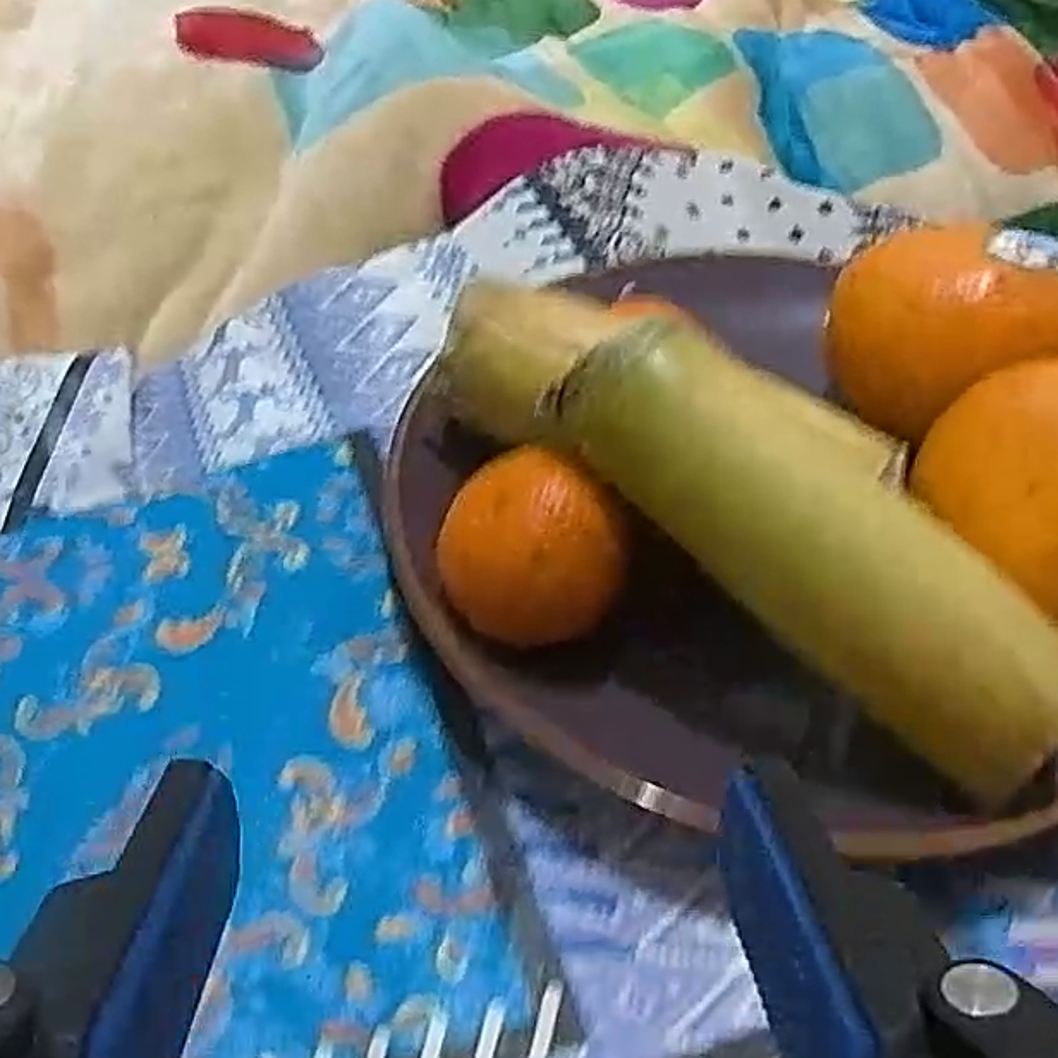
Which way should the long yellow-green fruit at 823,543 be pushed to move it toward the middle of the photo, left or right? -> left
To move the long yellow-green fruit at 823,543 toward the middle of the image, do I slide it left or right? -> left
